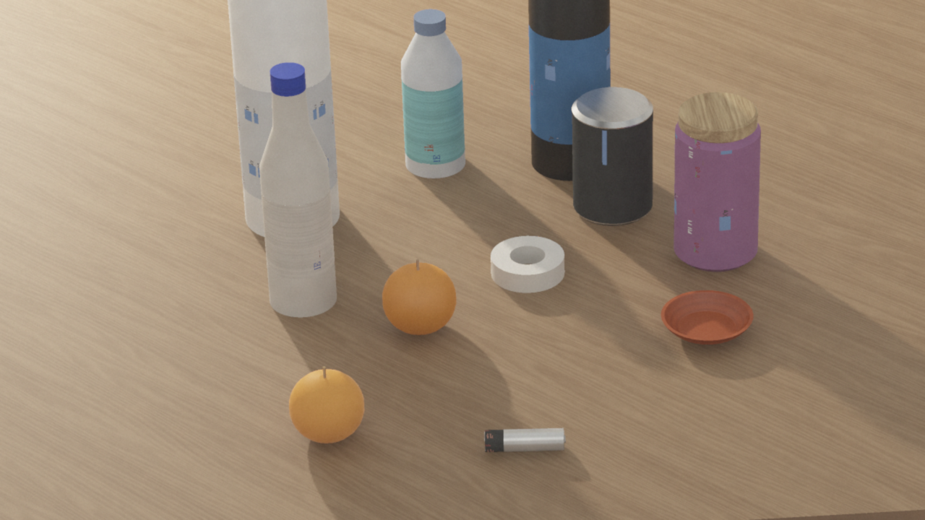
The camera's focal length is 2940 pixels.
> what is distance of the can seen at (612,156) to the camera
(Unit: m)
I'd say 2.67 m.
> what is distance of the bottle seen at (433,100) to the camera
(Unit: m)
I'd say 2.75 m.
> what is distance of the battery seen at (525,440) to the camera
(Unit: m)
I'd say 2.41 m.
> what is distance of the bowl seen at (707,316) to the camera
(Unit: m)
I'd say 2.57 m.
